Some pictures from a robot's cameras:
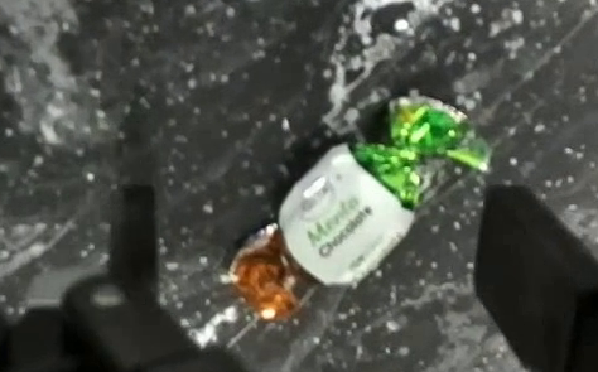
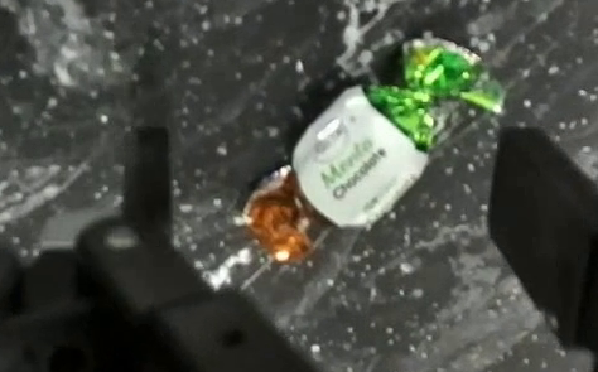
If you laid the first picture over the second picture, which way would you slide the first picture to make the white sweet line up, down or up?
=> up
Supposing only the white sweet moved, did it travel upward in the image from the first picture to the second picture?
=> yes
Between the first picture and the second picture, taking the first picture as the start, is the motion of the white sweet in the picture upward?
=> yes
